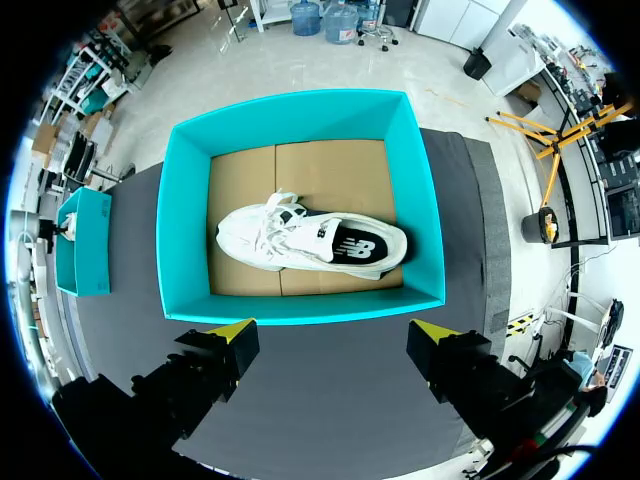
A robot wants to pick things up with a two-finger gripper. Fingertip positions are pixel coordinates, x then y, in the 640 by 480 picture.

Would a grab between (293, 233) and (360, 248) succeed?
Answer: No

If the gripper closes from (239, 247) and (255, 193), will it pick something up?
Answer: No

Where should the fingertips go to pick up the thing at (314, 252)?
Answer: [[315, 277], [320, 207]]

